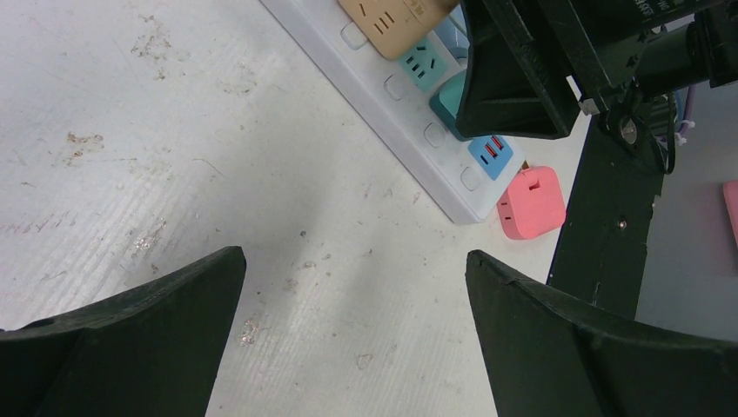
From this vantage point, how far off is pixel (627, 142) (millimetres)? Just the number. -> 404
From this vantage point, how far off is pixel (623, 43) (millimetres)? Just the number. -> 163
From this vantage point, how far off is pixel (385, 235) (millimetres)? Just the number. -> 271
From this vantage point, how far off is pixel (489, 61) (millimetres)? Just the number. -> 190
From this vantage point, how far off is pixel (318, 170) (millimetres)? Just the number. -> 252
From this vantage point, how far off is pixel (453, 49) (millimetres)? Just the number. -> 287
